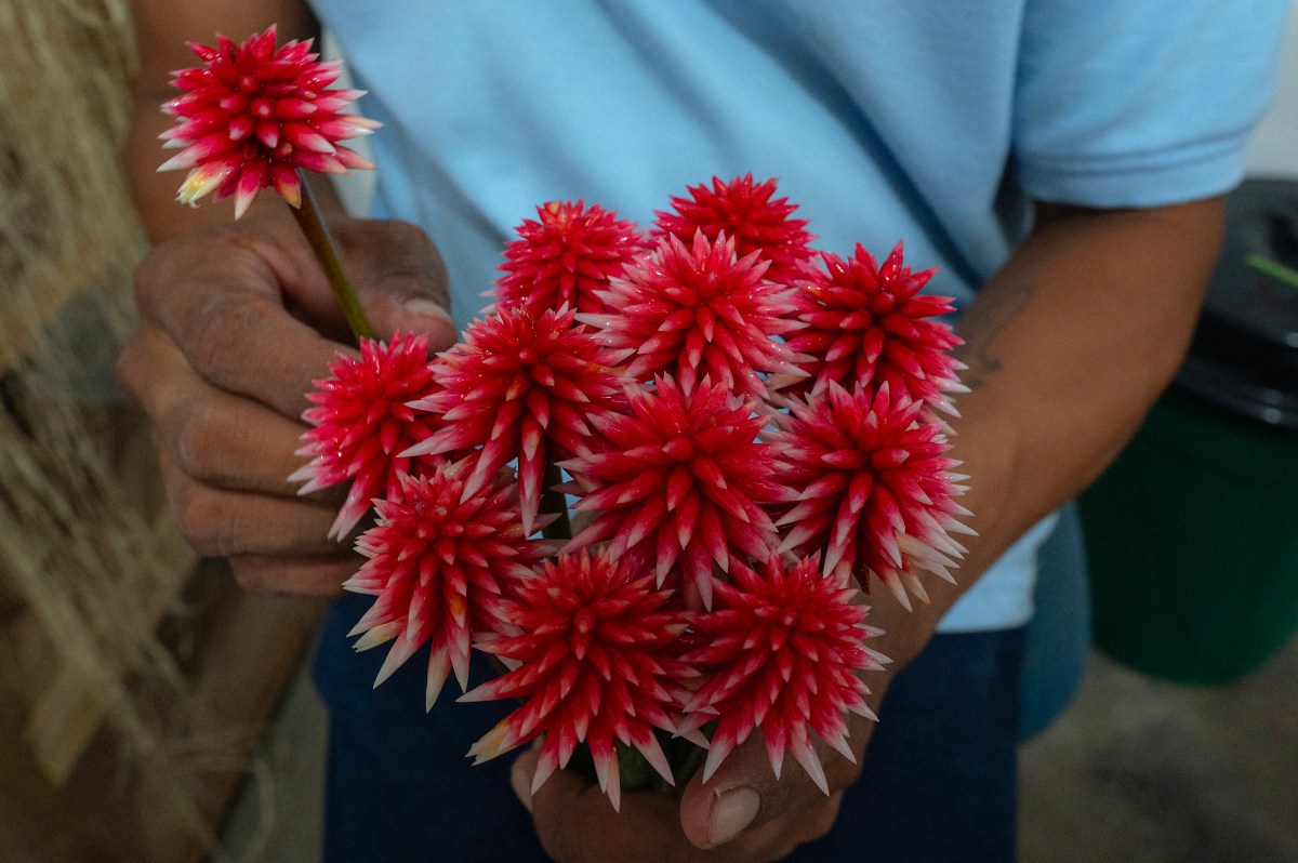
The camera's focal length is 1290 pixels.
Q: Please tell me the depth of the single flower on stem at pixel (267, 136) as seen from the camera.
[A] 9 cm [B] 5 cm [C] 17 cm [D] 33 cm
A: D
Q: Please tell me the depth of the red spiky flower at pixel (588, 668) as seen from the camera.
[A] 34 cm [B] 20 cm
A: A
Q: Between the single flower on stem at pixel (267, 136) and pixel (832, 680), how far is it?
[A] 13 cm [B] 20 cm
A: B
